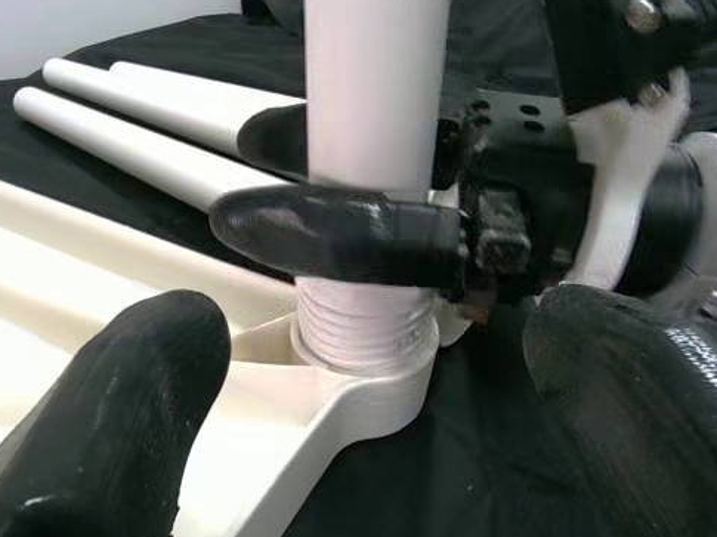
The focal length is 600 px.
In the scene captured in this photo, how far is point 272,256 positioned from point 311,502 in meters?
0.101

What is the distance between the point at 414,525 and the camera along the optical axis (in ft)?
0.657

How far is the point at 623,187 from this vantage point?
5.93 inches

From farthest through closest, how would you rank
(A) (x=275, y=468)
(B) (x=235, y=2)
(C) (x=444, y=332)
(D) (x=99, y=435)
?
1. (B) (x=235, y=2)
2. (C) (x=444, y=332)
3. (A) (x=275, y=468)
4. (D) (x=99, y=435)

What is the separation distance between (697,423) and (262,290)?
0.168 m

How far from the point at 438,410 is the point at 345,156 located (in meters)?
0.125

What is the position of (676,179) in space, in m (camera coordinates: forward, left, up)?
(0.163, -0.083, 0.023)

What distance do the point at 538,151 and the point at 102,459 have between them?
0.433 feet

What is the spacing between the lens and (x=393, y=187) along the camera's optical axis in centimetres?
15.6

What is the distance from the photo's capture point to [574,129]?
161 millimetres

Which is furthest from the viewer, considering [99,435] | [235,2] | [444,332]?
[235,2]

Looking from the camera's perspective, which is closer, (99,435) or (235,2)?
(99,435)

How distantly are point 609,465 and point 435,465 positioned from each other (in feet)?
0.493

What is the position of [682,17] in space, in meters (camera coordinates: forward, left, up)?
(0.117, -0.061, 0.047)

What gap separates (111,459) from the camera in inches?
2.33

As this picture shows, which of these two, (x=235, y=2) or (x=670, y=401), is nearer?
(x=670, y=401)

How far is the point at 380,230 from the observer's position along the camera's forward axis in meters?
0.137

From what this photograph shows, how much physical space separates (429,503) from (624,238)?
111 millimetres

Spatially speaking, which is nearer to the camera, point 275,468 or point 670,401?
point 670,401

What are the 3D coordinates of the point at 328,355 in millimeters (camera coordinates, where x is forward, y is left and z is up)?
(188, 9, -27)

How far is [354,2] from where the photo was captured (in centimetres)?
13.3

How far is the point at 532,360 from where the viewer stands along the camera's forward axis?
0.101 meters

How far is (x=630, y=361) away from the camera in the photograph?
0.074 meters
